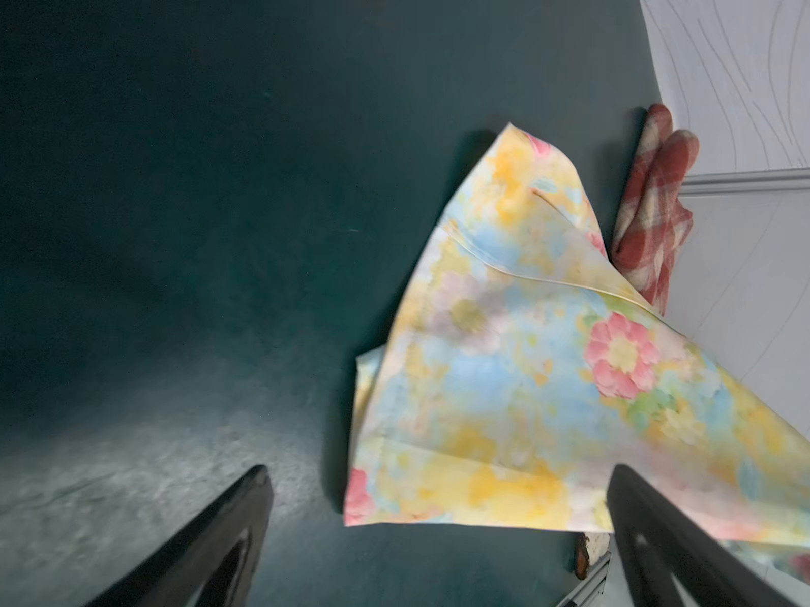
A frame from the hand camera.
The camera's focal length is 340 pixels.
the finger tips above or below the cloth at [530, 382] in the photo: Below
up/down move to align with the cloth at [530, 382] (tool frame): Down by 5.3 centimetres
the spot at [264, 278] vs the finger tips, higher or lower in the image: Higher
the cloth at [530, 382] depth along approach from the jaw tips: 10.5 centimetres
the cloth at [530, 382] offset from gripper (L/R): Right by 5.9 centimetres
